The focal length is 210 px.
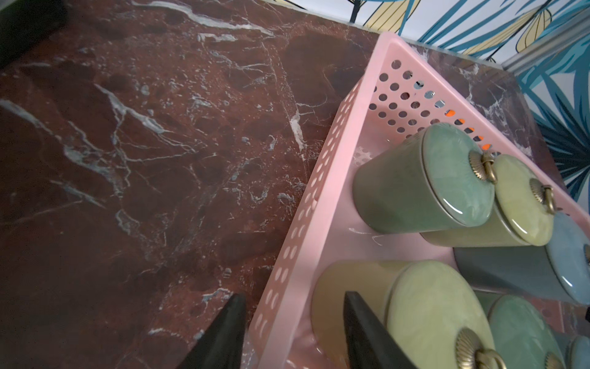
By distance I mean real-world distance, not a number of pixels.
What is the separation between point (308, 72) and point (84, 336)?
27.8cm

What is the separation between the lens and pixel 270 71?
223 millimetres

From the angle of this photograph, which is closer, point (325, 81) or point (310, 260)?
point (310, 260)

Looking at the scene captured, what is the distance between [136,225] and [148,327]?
62mm

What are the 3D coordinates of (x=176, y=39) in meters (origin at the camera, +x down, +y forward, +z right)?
(-0.125, 0.191, -0.110)

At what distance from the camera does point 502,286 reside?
0.697ft

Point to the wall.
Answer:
[287,249]

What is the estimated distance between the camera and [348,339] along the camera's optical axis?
0.09 meters

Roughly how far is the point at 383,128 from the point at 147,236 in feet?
0.84

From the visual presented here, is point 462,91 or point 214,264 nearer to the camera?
point 214,264

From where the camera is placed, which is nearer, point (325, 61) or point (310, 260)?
point (310, 260)

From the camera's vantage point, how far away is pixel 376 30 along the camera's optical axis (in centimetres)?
36.5

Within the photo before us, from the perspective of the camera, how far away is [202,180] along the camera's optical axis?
0.17 m

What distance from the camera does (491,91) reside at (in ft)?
1.44

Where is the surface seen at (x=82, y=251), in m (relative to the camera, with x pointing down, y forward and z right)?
(0.040, 0.129, -0.133)

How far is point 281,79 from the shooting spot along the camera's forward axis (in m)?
0.23

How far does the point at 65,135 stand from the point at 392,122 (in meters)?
0.29

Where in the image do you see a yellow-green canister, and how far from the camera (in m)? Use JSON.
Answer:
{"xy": [434, 313], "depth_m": 0.103}

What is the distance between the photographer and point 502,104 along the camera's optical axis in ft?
1.46
